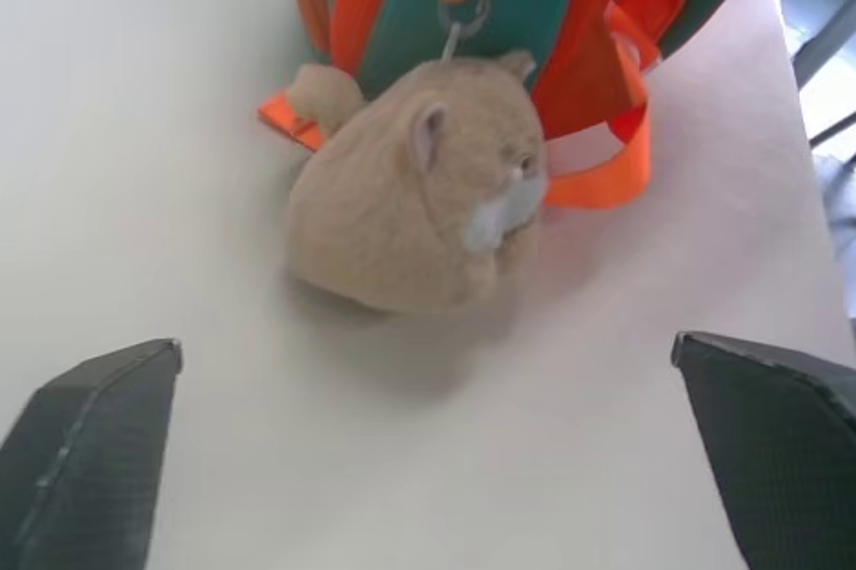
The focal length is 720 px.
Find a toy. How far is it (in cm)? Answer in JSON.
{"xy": [421, 206], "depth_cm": 18.0}
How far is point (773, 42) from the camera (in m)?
0.384
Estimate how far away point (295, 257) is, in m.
0.199
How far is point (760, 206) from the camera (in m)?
0.307
